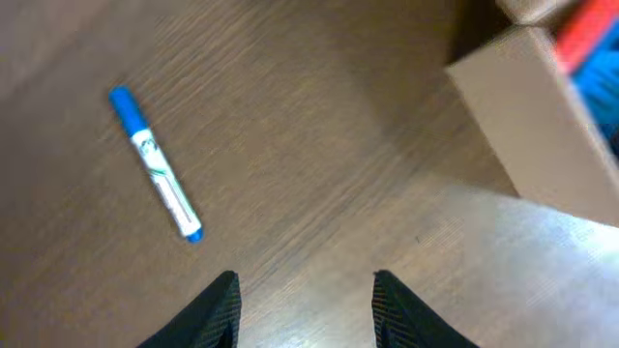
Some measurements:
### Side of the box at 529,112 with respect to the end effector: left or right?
right

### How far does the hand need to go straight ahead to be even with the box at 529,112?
around 124 millimetres

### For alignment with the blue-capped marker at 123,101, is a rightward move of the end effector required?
no

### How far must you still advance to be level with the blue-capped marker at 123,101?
around 183 millimetres

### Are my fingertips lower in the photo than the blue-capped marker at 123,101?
yes

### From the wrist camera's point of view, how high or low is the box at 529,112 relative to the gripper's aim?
up: 21 millimetres

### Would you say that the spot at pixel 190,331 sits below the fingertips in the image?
yes

